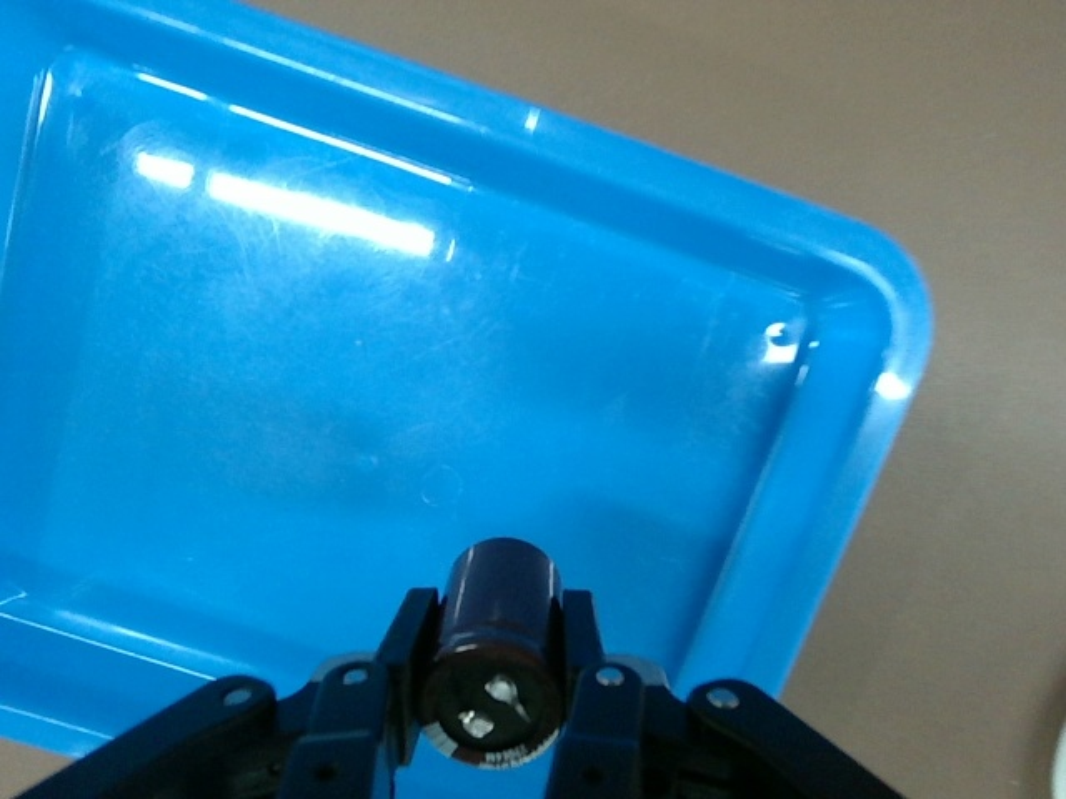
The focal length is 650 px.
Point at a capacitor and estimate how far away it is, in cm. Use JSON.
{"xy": [495, 641], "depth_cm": 13.0}
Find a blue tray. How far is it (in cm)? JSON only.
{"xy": [335, 335], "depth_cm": 23.3}
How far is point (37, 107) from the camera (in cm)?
21.6
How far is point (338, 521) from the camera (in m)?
0.246
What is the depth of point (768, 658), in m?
0.229
